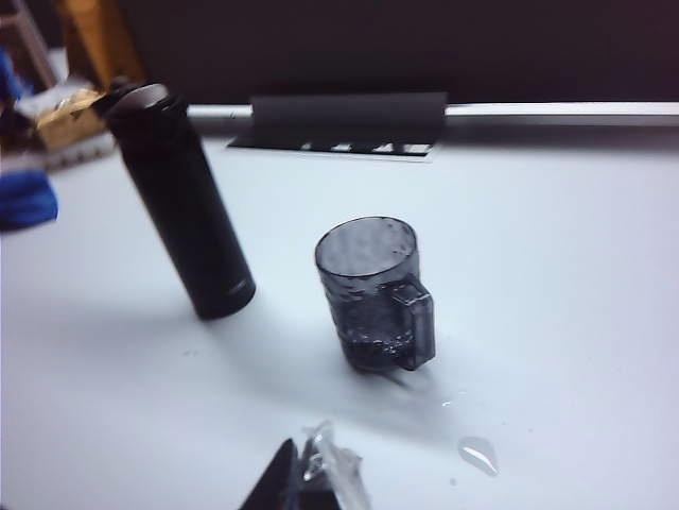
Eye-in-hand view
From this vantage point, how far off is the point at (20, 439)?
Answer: 39.4 cm.
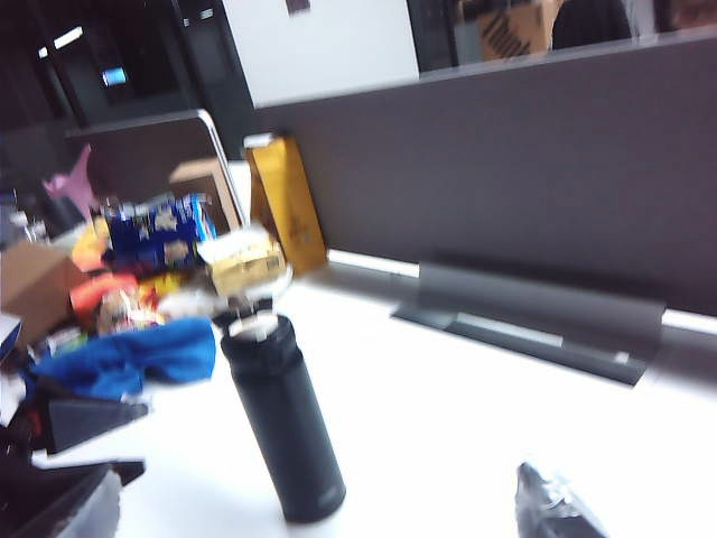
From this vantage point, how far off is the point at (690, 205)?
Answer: 54.4 cm.
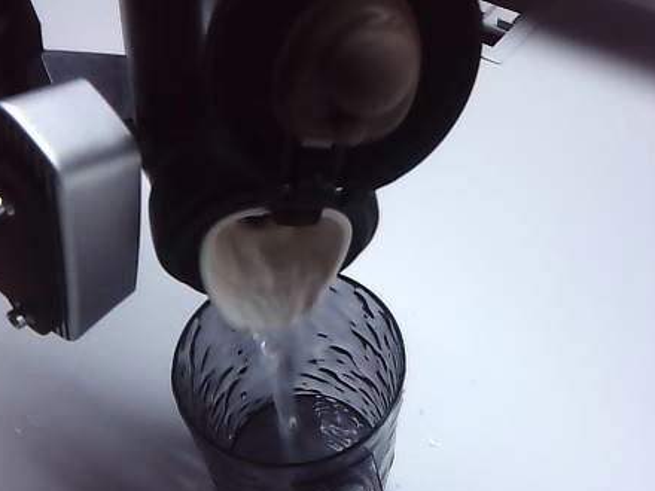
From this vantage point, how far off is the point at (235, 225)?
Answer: 16.9 cm.
